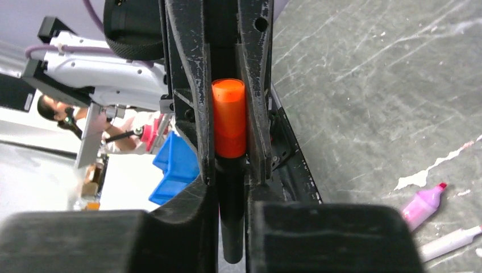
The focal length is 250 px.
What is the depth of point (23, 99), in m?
0.804
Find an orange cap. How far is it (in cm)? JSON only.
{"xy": [228, 87], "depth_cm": 10.6}
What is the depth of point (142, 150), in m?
1.522
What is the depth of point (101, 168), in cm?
283.9
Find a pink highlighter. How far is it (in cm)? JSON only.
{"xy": [422, 206], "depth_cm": 25.0}
